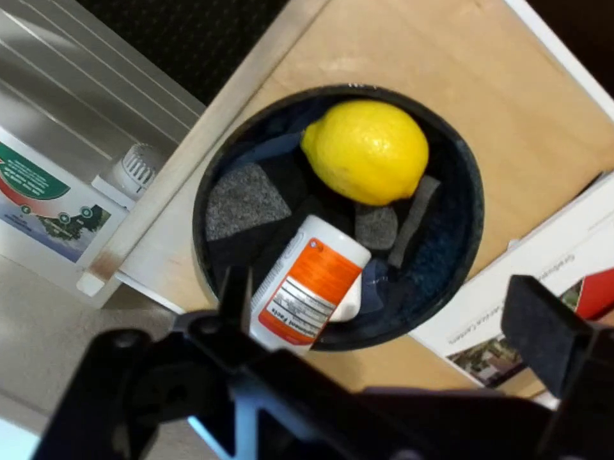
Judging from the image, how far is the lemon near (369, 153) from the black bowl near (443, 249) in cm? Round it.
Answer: 11
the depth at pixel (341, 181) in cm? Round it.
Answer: 29
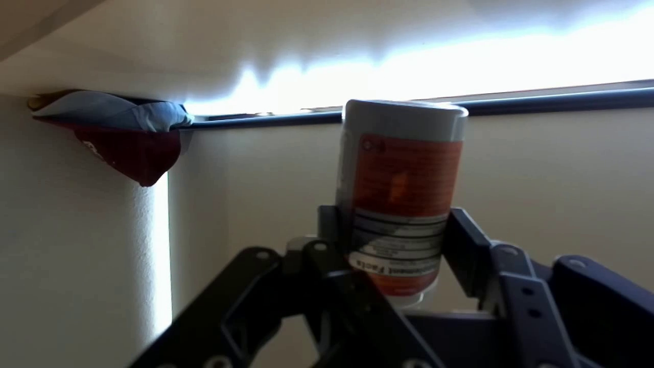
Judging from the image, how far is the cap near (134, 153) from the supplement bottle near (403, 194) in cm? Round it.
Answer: 72
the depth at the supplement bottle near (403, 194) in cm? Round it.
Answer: 14
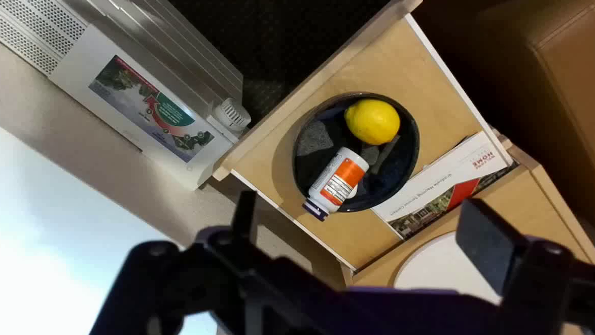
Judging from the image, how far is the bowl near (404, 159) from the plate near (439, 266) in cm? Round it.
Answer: 25
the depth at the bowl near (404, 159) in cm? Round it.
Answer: 57
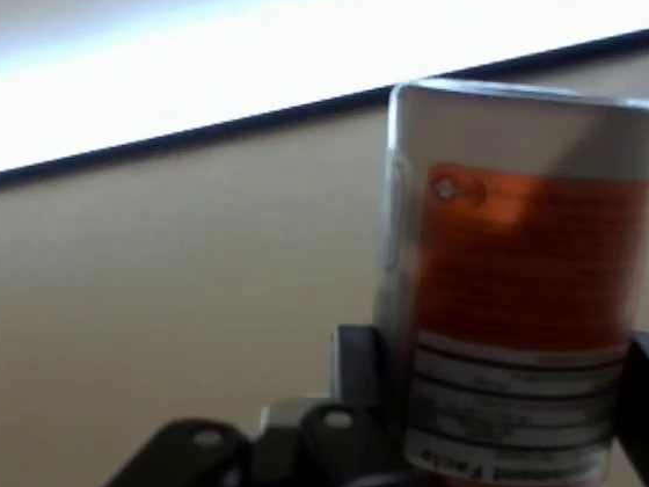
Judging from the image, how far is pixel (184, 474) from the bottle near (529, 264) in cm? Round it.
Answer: 6
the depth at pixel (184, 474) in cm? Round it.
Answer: 11
